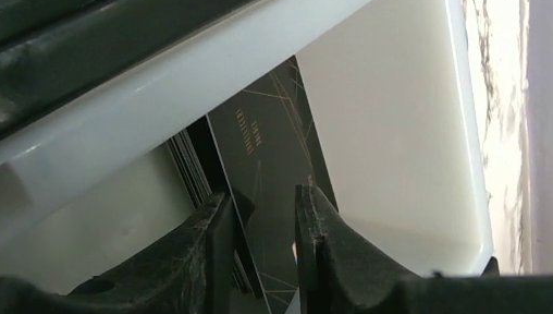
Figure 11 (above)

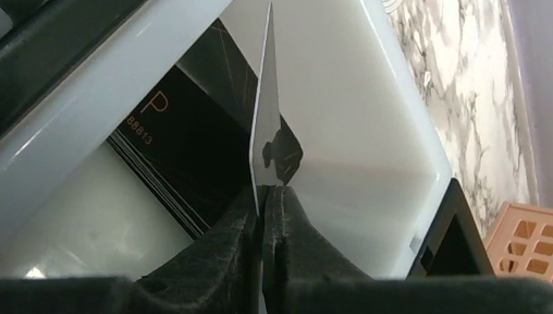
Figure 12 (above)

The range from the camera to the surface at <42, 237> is 14.7 cm.
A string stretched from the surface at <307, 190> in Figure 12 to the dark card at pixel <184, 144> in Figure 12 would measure 5.4 cm.
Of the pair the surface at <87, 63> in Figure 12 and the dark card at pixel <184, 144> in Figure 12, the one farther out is the dark card at pixel <184, 144> in Figure 12.
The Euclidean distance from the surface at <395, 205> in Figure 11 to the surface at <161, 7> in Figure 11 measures 12.8 cm.
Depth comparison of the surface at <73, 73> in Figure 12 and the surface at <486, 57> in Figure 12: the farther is the surface at <486, 57> in Figure 12.
